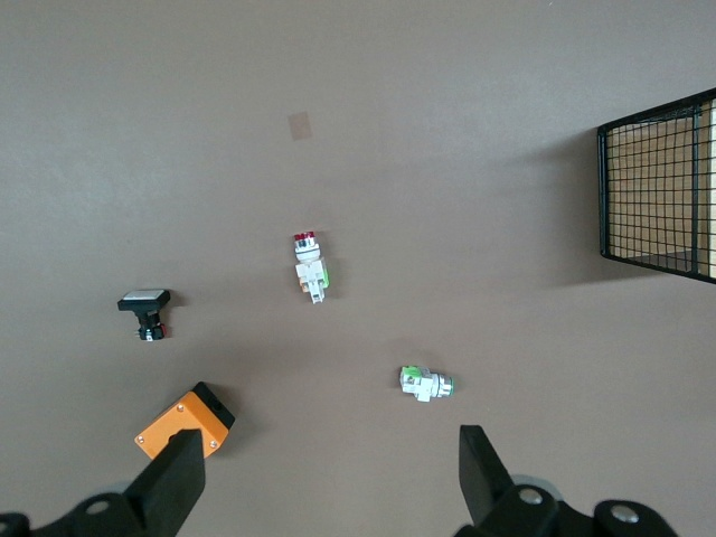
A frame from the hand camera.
The spot at x=185, y=338 is how far from the camera?
21.8 inches
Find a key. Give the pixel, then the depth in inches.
not visible
What distance separates the red cap from the camera?
20.2 inches
